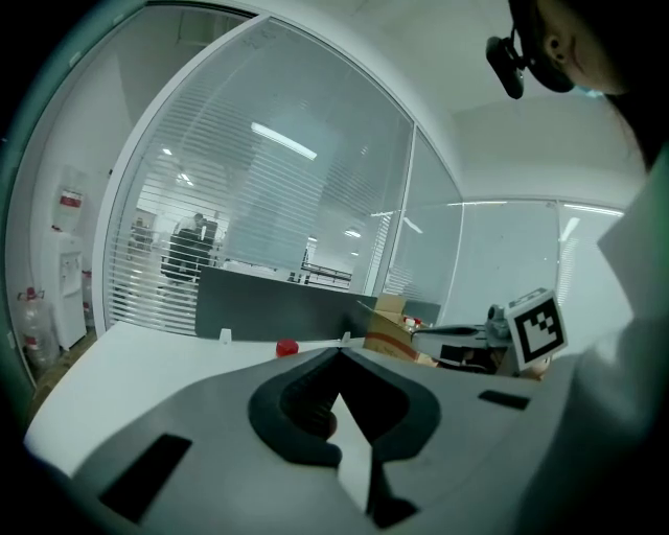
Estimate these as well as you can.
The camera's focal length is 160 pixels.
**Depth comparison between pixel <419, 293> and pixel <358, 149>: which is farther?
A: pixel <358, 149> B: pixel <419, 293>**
B: pixel <419, 293>

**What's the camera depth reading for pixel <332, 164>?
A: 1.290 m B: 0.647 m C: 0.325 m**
B: 0.647 m

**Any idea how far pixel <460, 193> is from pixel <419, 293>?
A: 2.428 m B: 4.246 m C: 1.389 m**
C: 1.389 m

